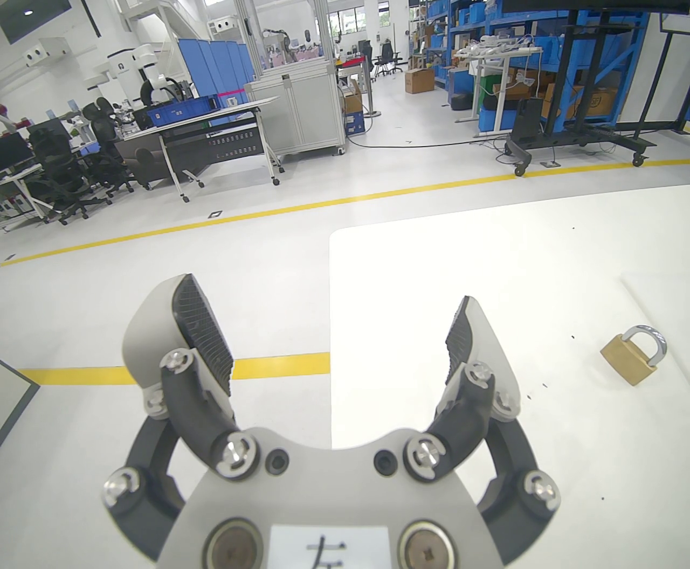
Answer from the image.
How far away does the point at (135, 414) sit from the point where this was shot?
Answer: 1.13 m
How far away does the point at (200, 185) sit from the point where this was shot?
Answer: 3.08 m
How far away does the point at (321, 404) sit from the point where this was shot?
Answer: 1.01 m
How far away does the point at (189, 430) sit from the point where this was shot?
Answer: 0.07 m
